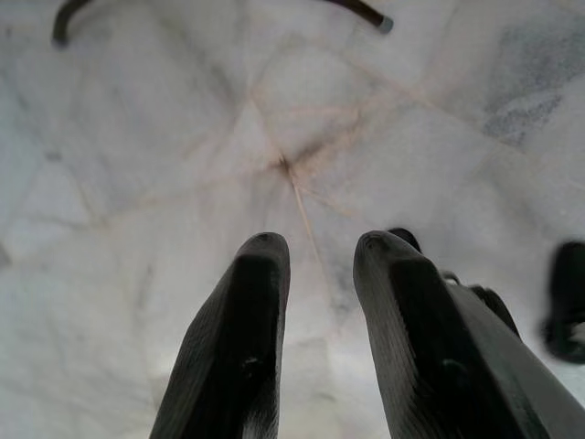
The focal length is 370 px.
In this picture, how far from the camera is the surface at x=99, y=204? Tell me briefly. Roughly 73.8 cm.
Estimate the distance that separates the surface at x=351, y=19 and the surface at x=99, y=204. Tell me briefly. 59.9 cm or so.
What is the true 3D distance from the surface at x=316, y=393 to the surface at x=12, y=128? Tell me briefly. ~86.2 cm
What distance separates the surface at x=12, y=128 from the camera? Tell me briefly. Roughly 82.5 cm from the viewpoint.
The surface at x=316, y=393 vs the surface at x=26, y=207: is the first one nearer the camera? Yes.
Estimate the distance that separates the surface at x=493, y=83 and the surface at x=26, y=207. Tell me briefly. Just about 95.3 cm.
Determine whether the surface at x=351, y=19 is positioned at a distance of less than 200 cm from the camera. Yes.
